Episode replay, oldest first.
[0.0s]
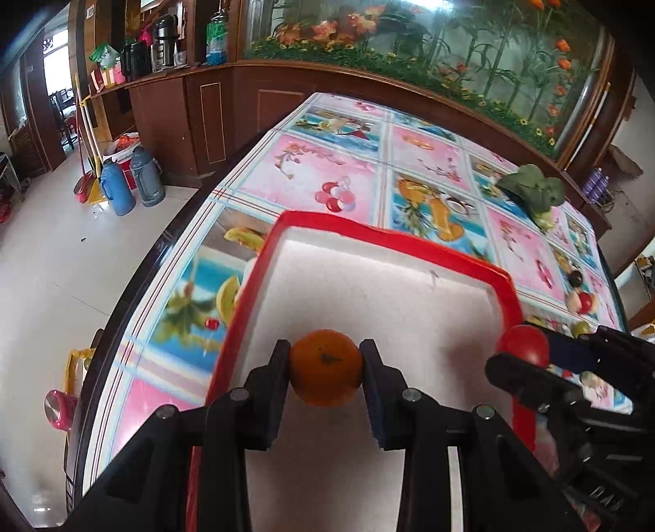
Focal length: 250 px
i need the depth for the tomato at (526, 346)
The camera is 9.1 cm from the tomato at (526, 346).
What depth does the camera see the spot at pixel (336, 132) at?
Around 31.3 cm.
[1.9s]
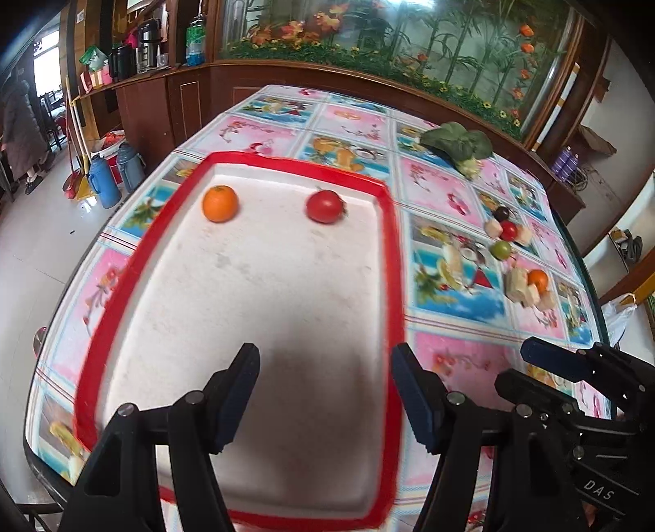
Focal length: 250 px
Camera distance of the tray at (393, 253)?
Estimated at 20.1 cm.
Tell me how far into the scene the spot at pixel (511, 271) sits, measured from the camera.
Roughly 23.5 cm.
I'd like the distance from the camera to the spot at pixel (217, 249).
Estimated at 19.9 cm.
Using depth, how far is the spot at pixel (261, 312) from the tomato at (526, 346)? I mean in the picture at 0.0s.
I get 15.5 cm.
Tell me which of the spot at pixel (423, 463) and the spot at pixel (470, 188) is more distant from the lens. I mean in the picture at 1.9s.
Farther: the spot at pixel (470, 188)
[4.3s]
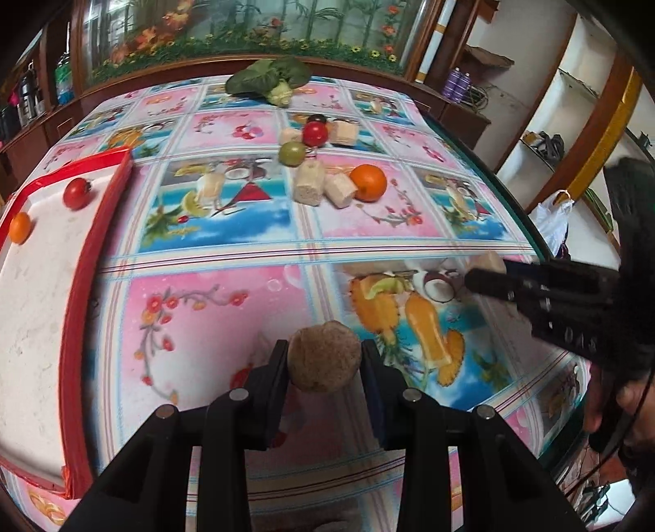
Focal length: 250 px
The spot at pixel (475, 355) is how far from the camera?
Estimated at 15.8 cm.
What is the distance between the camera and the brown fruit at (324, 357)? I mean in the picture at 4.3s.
Estimated at 10.0 cm.
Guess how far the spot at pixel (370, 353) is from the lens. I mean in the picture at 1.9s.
I'd say 17.5 cm.
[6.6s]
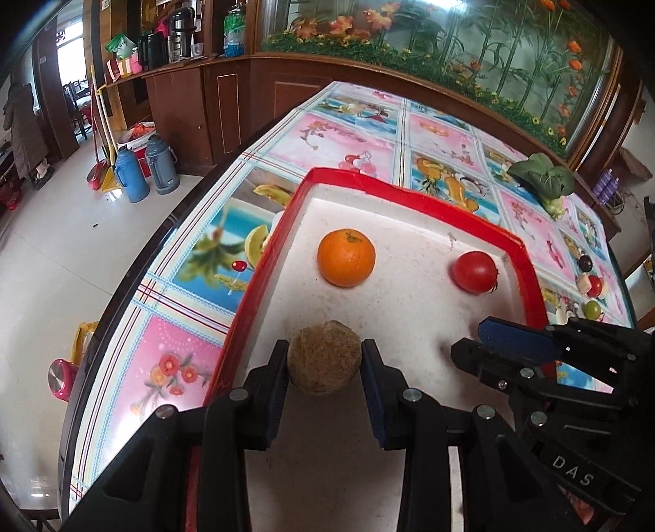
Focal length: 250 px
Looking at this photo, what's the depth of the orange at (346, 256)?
It's roughly 13.8 cm from the lens.
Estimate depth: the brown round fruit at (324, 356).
Looks like 9.7 cm.
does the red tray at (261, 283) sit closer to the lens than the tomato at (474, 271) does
Yep
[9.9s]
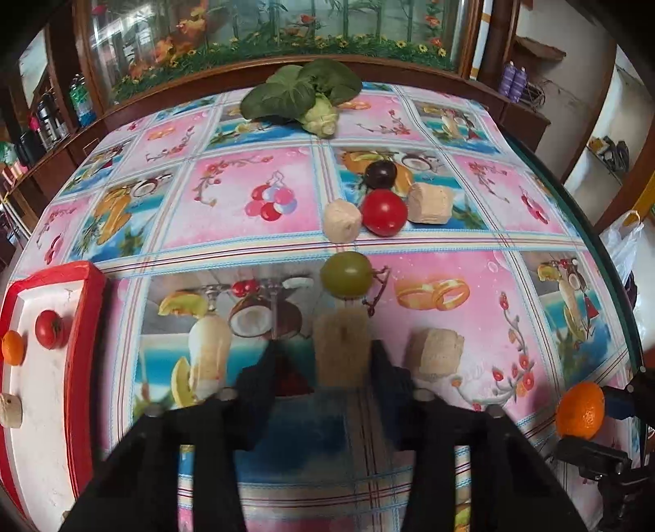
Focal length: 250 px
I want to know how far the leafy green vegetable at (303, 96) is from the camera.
The camera is 21.1 cm from the leafy green vegetable at (303, 96).
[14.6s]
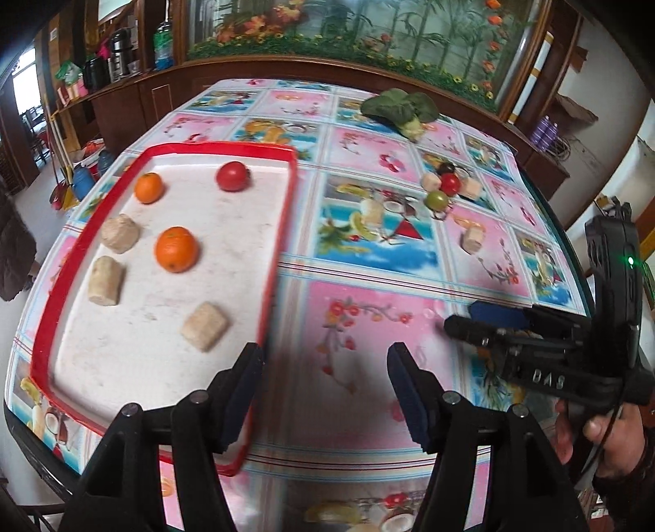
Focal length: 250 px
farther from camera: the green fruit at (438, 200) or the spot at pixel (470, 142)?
I'd go with the spot at pixel (470, 142).
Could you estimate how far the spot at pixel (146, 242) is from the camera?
I'd estimate 19.1 cm.
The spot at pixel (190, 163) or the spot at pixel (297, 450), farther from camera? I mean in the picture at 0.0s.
The farther one is the spot at pixel (190, 163).
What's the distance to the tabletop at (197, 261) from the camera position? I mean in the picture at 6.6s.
Around 14.4 cm.
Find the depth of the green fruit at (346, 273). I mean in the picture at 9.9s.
Estimated at 12.7 cm.
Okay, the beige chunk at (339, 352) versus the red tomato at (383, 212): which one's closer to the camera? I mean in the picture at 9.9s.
The beige chunk is nearer the lens.
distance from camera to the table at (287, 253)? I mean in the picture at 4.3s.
Depth: 17.4 cm.
